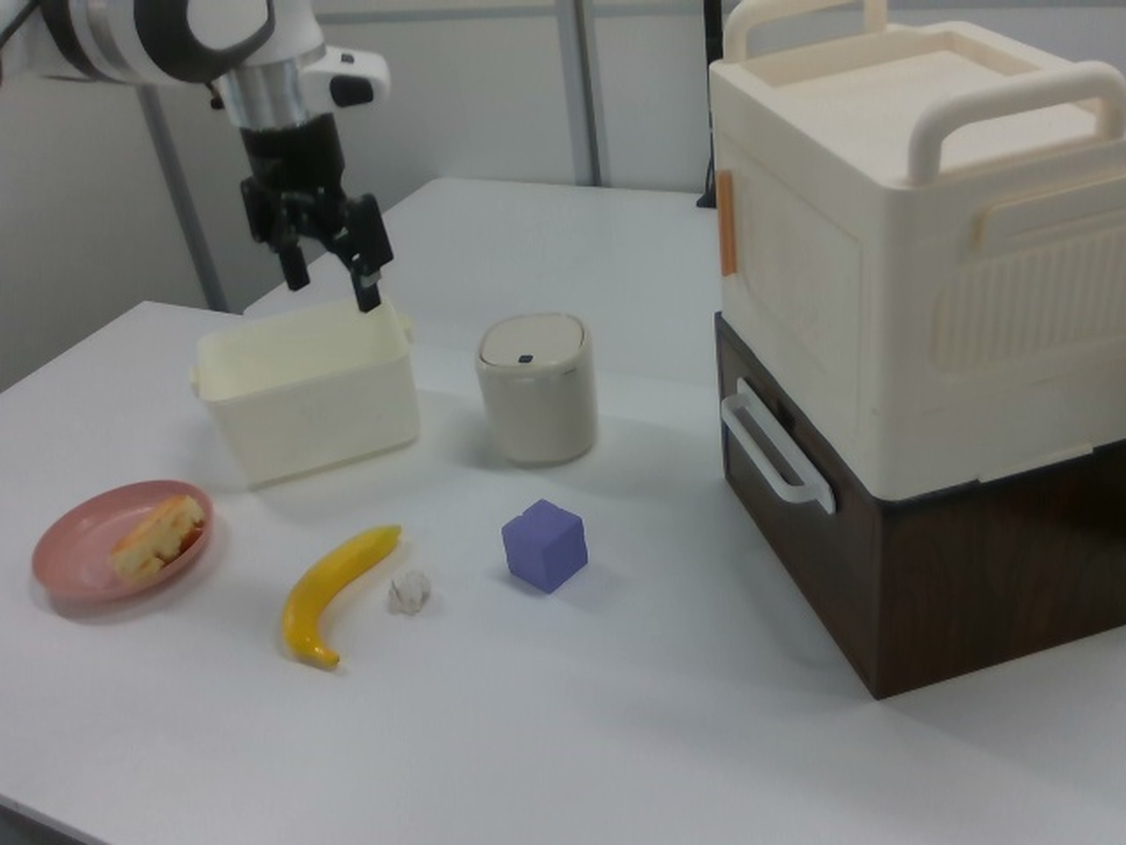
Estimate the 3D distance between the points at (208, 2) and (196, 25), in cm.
1.8
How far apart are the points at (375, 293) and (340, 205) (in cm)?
8.4
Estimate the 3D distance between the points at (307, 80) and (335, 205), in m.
0.104
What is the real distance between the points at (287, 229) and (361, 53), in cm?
16.2
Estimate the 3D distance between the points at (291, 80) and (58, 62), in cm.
15.9
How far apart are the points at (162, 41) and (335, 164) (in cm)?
19.0
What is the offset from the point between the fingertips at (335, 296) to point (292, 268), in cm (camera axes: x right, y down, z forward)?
-4.0, -2.6, 0.9
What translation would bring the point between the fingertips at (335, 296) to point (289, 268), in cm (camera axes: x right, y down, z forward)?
-4.2, -2.6, 0.5
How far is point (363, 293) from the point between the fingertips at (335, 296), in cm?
5.2
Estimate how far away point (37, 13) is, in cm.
73.0
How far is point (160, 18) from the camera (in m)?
0.693
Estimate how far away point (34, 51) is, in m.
0.743
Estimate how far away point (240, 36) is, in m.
0.734
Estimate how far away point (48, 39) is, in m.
0.738
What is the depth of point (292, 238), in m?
0.956
